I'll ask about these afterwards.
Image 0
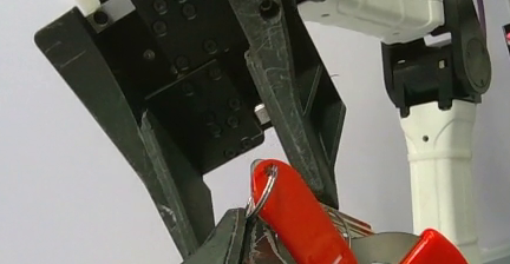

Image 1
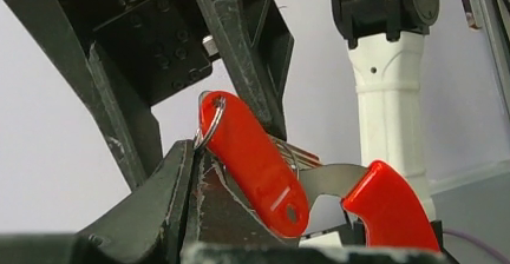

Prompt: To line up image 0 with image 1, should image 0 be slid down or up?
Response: Up.

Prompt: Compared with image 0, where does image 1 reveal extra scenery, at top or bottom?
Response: Bottom.

